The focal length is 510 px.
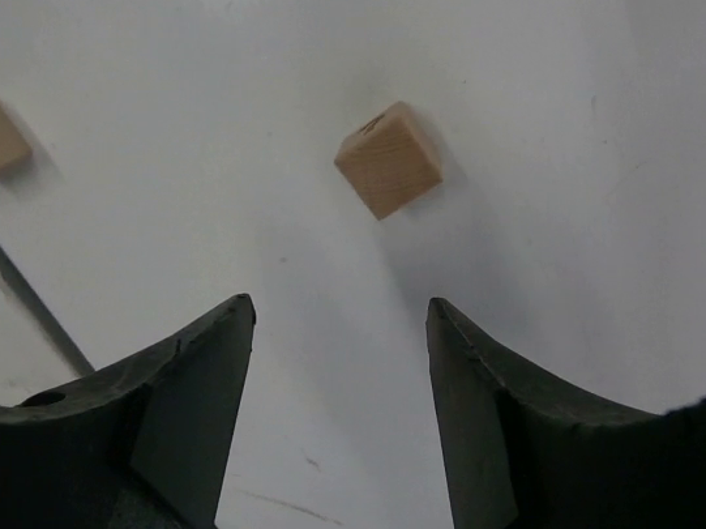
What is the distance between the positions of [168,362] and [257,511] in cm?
28.5

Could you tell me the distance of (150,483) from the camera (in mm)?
82

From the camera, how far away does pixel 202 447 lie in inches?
4.25

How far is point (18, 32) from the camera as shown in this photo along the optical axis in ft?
0.678

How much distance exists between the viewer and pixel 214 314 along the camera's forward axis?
0.423 ft

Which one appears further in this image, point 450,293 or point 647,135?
point 450,293

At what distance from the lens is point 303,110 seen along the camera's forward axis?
0.686 ft

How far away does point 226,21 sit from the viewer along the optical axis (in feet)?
0.642

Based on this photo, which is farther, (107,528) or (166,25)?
(166,25)

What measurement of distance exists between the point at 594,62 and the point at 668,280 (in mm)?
105

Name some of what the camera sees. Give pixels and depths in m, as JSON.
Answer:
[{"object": "cube", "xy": [388, 157], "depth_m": 0.185}]

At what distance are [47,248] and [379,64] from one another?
0.189m

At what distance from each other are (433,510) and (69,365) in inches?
9.14

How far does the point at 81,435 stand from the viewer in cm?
6.2

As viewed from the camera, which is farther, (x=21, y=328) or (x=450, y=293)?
(x=21, y=328)

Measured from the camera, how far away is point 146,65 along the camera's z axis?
0.681ft

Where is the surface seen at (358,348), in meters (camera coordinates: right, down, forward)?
(0.003, 0.043, 0.265)

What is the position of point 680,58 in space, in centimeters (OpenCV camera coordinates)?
(12.1, -7.6, 18.4)
